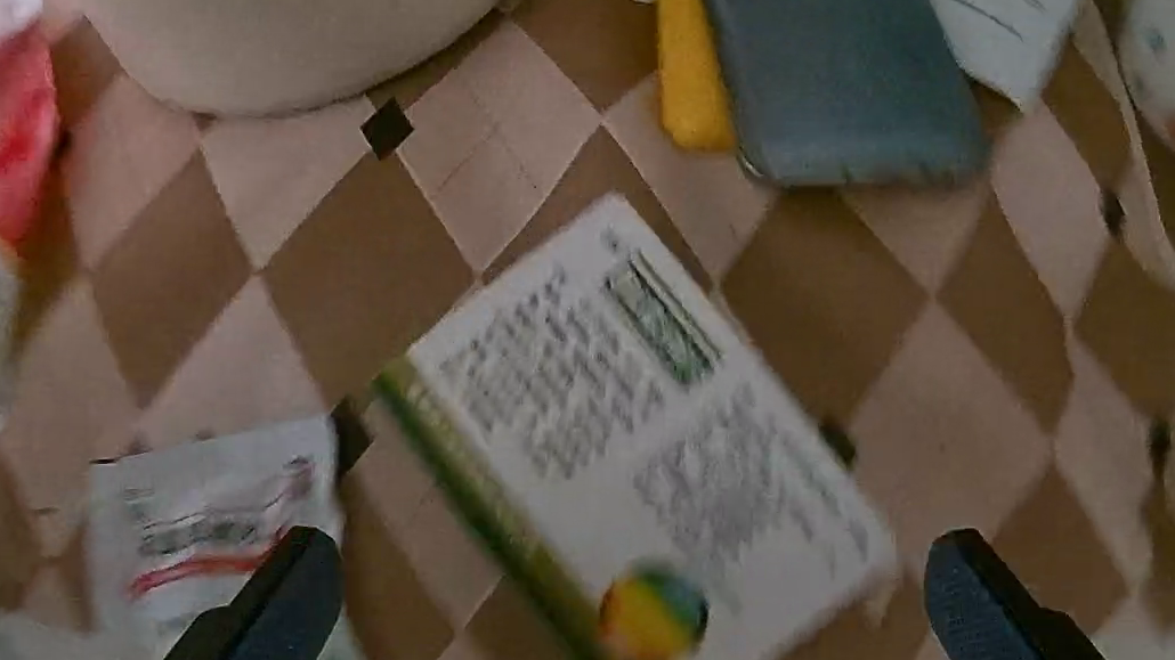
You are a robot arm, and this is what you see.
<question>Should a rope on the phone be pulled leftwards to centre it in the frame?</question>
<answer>yes</answer>
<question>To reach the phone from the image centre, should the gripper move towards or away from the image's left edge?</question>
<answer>away from</answer>
